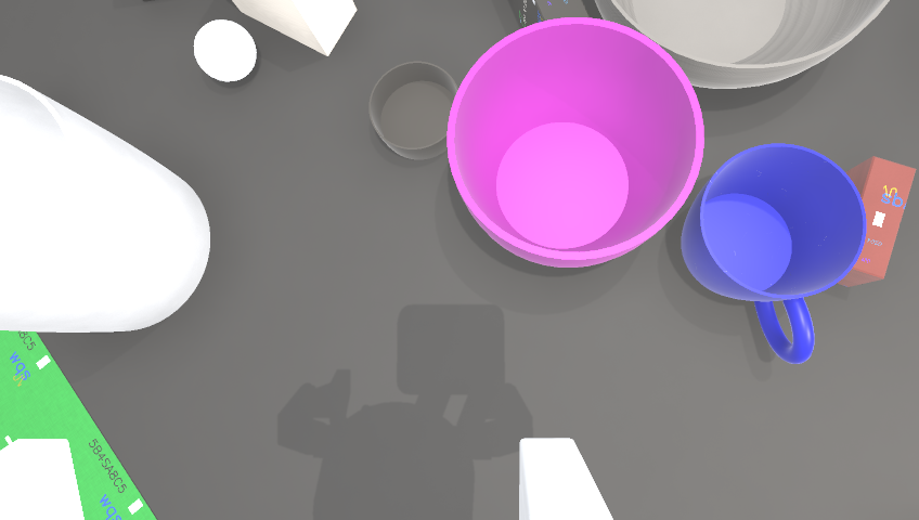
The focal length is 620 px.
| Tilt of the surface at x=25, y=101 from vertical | 0° |
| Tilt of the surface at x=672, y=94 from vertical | 2° |
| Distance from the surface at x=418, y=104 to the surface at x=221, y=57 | 131 millimetres |
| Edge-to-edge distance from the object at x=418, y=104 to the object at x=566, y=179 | 18 millimetres |
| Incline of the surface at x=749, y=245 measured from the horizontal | 0° |
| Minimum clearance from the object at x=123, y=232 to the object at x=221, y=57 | 68 millimetres |
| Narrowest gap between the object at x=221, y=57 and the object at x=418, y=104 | 90 millimetres |
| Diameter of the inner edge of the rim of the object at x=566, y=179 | 121 millimetres |
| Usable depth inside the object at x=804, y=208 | 68 millimetres |
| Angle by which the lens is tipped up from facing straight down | 11° |
